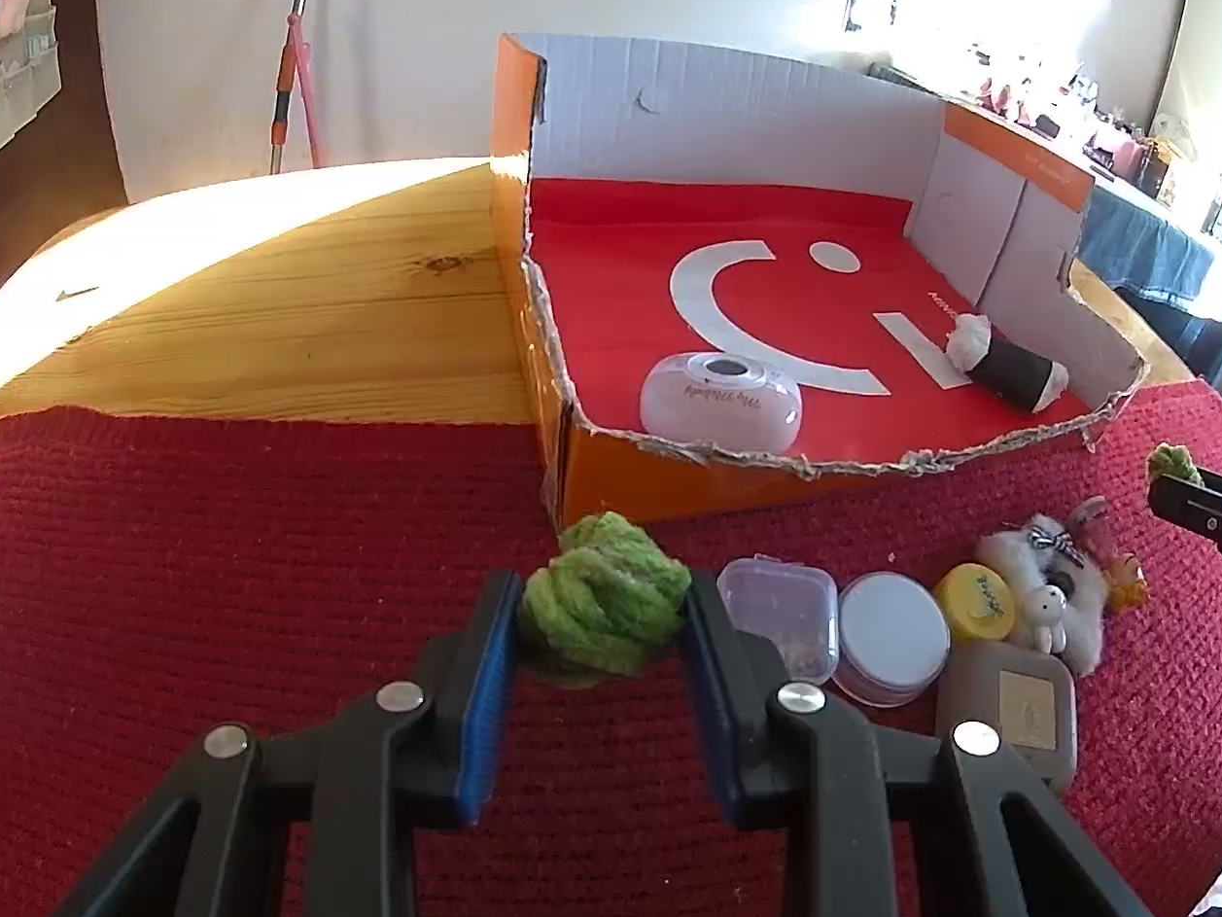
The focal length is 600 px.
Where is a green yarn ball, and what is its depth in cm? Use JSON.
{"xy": [606, 605], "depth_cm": 10.2}
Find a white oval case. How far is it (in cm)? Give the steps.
Location: (718, 402)
Edge pixels: (642, 387), (802, 415)
Span in the image = sqrt((802 - 642)^2 + (415 - 387)^2) = 162 px
Physical span ≈ 4.8 cm
Distance = focal length * physical span / span in the image = 600 * 4.8 / 162 = 17.8 cm
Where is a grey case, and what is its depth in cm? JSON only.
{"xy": [1011, 710], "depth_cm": 11.5}
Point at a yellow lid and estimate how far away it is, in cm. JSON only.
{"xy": [976, 602], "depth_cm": 14.5}
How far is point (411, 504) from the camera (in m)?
0.17
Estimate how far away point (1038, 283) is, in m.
0.25
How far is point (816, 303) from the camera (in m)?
0.27
